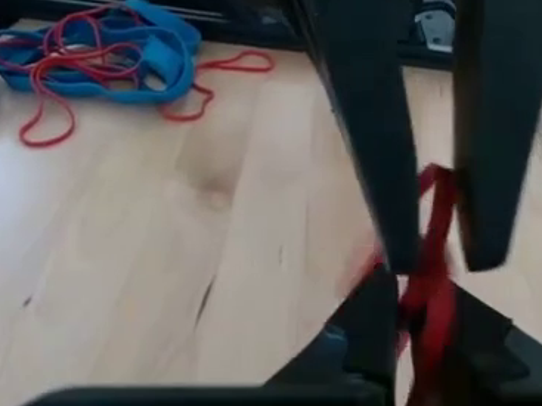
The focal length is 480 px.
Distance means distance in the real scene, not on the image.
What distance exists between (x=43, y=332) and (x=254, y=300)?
0.103 metres

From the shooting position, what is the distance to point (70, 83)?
39.2cm

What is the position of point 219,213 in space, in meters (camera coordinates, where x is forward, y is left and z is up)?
(0.315, 0.031, -0.007)

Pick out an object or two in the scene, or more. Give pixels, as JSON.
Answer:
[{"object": "red rubber band", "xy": [427, 287]}]

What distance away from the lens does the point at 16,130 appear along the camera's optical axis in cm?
36.9

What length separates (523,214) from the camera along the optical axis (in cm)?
31.9

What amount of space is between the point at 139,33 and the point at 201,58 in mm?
67

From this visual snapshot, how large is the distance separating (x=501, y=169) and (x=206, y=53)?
42.5 cm

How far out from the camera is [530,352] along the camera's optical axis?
60 millimetres

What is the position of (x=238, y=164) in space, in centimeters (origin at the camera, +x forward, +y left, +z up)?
(35.0, 2.1, 2.7)

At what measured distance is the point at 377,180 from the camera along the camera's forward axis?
0.067 m

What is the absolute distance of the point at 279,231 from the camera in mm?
305

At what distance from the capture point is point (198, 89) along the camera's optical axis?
413mm

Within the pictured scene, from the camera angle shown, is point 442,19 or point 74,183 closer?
point 74,183

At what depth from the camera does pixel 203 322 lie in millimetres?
259

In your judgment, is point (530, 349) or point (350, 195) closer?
point (530, 349)

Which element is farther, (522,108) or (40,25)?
(40,25)

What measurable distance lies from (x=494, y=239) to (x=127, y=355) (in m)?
0.220
